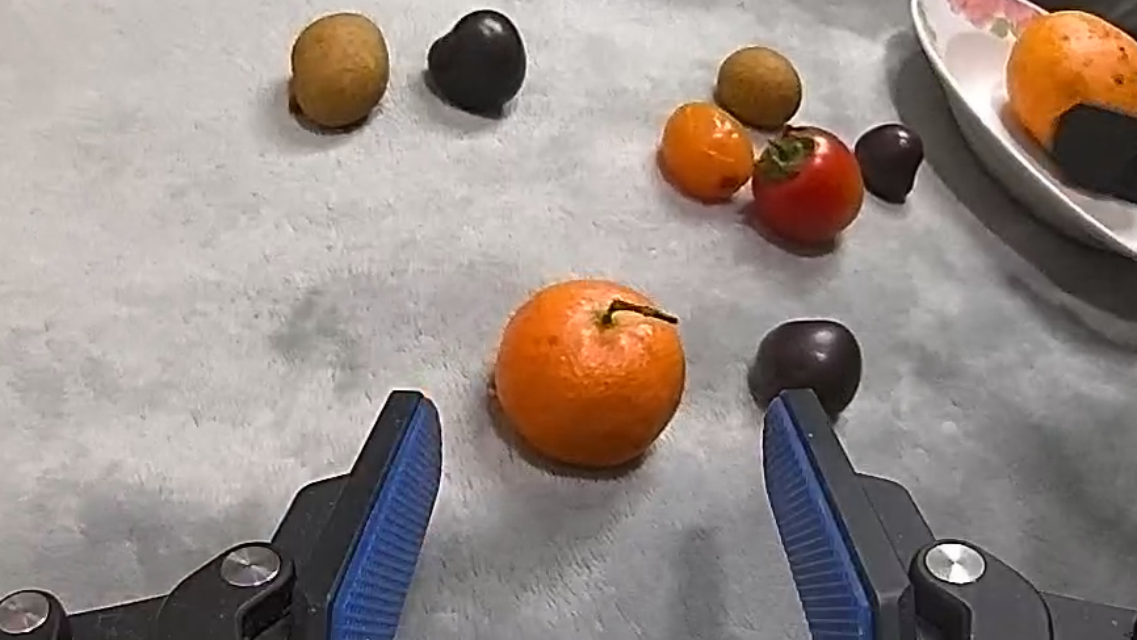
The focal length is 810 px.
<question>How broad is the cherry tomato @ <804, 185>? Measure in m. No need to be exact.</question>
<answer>0.03 m</answer>
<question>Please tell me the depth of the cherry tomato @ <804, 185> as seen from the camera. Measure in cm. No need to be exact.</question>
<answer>21 cm</answer>
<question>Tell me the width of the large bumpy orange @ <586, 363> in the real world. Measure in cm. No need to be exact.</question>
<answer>4 cm</answer>
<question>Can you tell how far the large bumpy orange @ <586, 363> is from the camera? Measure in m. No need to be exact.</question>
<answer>0.14 m</answer>
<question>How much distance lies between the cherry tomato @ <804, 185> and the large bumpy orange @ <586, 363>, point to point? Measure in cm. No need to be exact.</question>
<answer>9 cm</answer>
